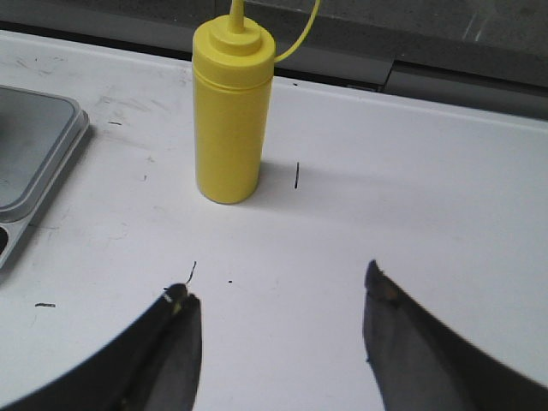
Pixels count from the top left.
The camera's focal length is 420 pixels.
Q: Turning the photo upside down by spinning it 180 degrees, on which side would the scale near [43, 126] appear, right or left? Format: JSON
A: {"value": "right"}
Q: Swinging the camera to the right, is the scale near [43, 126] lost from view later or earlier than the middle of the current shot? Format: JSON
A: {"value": "earlier"}
